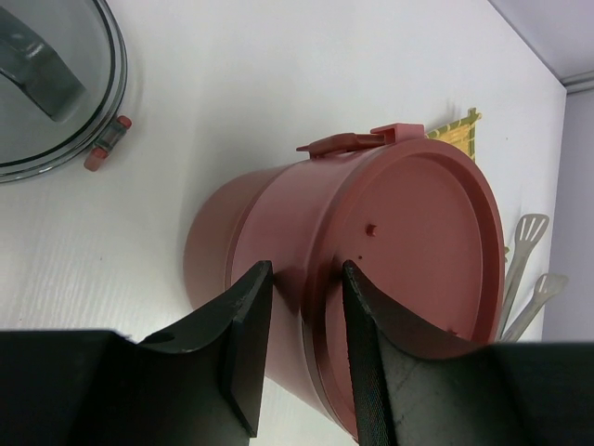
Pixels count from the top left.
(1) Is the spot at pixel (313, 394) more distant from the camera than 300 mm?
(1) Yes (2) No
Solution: (2)
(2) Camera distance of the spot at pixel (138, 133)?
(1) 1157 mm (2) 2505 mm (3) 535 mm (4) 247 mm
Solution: (4)
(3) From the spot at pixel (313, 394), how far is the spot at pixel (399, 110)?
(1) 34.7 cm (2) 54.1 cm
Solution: (1)
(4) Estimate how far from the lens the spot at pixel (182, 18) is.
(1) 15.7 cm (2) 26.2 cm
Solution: (2)
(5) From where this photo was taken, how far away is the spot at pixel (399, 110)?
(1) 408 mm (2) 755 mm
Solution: (1)
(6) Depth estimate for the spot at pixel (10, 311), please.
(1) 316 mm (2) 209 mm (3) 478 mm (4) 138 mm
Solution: (2)
